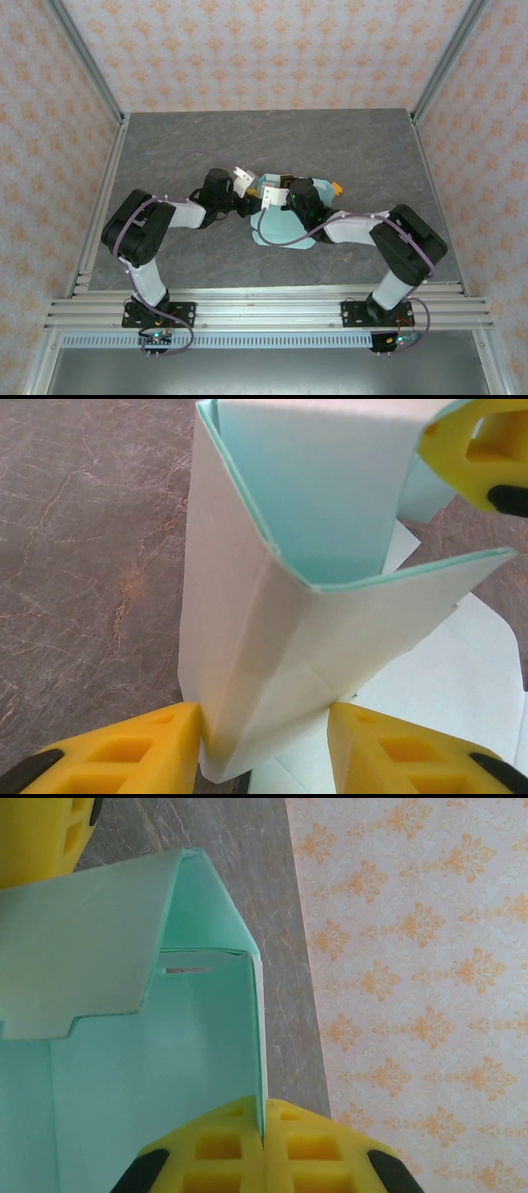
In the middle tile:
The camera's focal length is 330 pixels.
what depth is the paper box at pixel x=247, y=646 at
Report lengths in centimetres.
5.7
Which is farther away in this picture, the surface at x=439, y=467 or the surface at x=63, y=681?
surface at x=63, y=681
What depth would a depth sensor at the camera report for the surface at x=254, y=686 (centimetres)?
6.4
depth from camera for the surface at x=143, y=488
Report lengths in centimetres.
19.8
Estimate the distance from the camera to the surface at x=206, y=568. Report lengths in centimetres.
7.1
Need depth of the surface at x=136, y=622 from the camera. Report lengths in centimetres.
15.2
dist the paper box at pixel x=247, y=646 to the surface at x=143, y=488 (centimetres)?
17.5
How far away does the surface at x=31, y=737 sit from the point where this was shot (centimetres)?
11.7
